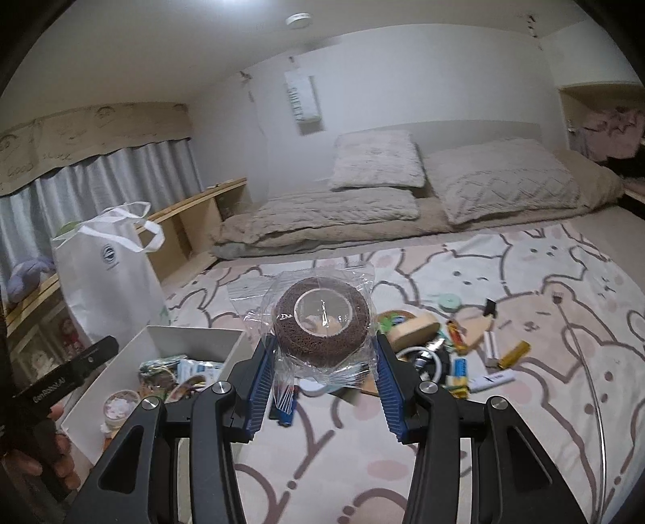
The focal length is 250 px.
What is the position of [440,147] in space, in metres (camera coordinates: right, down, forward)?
(0.573, -0.643, 1.017)

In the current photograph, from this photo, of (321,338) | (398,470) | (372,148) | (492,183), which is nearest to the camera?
(321,338)

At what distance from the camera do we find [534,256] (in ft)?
1.63

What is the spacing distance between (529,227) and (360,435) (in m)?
0.82

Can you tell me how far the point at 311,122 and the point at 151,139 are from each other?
0.86 m

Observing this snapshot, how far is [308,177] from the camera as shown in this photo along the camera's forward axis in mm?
1245

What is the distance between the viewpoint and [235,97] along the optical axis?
1.06 meters

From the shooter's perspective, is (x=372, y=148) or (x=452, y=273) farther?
(x=372, y=148)

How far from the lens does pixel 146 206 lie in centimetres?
46.6

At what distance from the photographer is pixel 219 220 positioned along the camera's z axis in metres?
1.07

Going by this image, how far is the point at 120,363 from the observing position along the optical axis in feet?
1.10

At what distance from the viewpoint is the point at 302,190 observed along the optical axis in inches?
41.63

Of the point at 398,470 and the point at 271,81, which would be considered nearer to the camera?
the point at 398,470

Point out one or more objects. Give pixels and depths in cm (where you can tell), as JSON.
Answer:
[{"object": "white box", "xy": [193, 338], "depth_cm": 41.2}, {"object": "round white ceiling fixture", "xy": [298, 19]}, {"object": "bagged brown roll", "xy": [321, 329], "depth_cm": 11.7}, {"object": "hanging white paper sign", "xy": [302, 102], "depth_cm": 95.4}]

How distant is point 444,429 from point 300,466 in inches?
11.43

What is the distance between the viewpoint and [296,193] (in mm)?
1013

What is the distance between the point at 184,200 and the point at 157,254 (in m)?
0.32

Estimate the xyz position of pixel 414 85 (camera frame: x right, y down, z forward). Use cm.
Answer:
(43.1, -93.0, 88.1)
